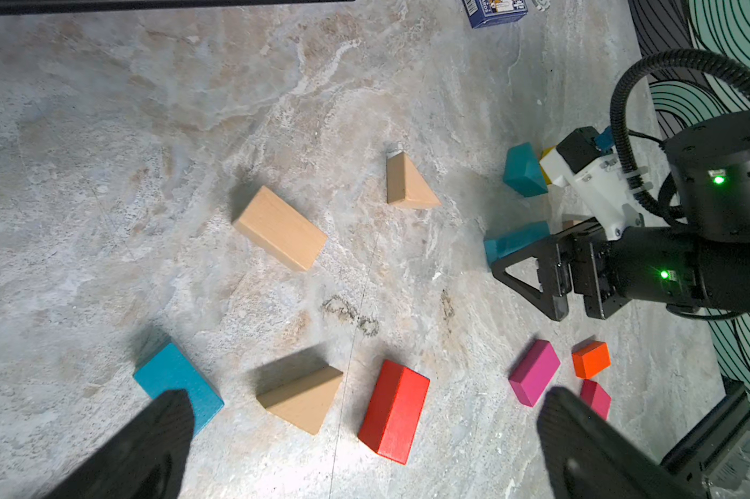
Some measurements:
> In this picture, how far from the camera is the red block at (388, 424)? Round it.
26 centimetres
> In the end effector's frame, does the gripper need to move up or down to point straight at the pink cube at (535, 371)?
down
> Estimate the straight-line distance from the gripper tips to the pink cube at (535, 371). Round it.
34 centimetres
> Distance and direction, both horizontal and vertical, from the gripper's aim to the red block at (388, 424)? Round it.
2 centimetres right and 17 centimetres down
